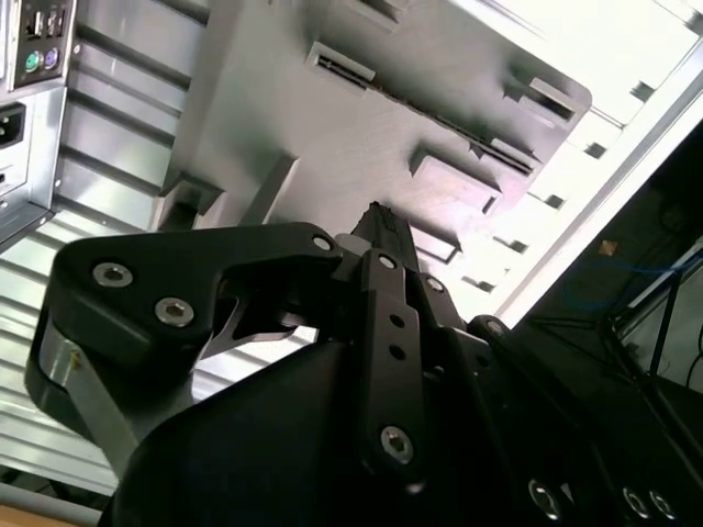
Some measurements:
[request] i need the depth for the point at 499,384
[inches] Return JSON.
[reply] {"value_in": 3.6}
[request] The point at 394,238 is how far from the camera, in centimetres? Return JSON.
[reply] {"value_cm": 14.8}
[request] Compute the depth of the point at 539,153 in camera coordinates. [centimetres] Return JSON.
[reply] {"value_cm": 26.9}
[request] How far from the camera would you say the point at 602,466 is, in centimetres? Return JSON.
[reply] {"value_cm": 8.6}
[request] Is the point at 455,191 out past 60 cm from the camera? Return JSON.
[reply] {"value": false}
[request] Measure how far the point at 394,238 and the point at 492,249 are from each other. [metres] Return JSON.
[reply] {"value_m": 0.188}
